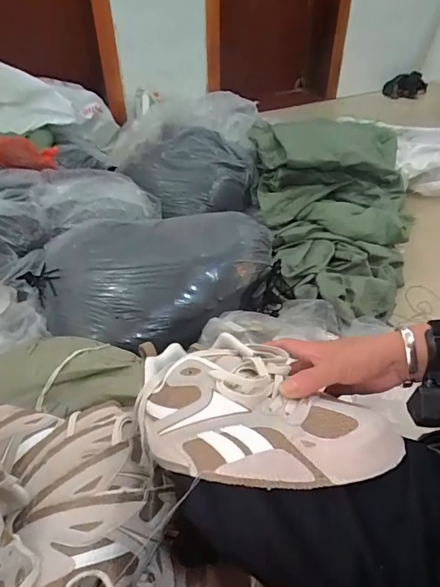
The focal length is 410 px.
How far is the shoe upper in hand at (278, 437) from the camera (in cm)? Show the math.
Edges: (139, 392), (404, 454)
Physical size ~ 25.7 cm
Size in pixels = sqrt((404 - 139)**2 + (454 - 392)**2) = 272 px
Depth = focal length * physical size / size in pixels = 410 * 25.7 / 272 = 38.7 cm
